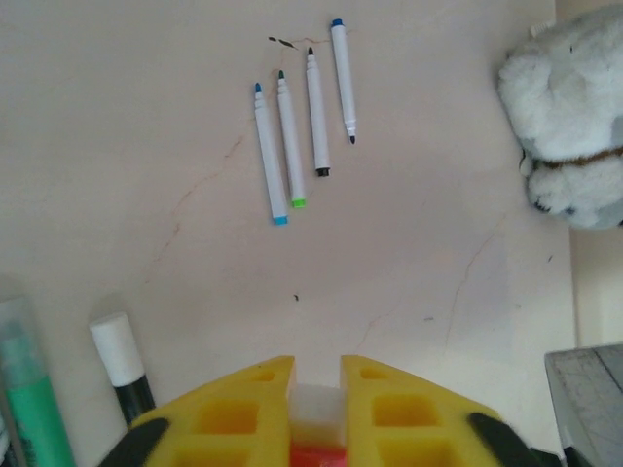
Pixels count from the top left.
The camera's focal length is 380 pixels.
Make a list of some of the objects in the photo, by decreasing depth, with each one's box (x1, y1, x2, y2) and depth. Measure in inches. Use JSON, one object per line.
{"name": "white plush toy", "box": [499, 5, 623, 229], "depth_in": 15.5}
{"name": "white marker pen", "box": [331, 18, 356, 144], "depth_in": 10.7}
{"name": "white marker pen", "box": [307, 47, 330, 177], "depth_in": 10.2}
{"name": "white marker pen", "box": [277, 70, 306, 208], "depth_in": 9.7}
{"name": "white marker pen", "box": [255, 83, 288, 226], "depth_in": 9.5}
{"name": "white marker pen", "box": [90, 312, 156, 425], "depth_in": 6.9}
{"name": "green bottle", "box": [0, 297, 75, 467], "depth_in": 6.1}

